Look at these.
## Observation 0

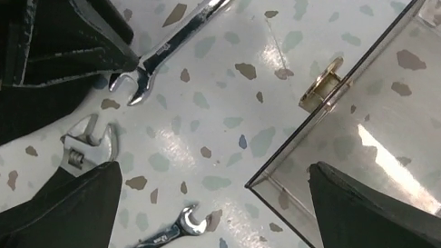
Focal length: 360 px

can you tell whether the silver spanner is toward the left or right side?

left

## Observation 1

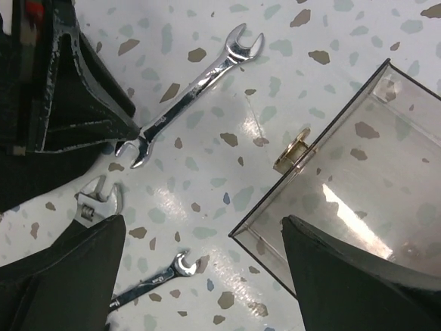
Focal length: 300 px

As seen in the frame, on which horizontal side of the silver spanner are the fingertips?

right

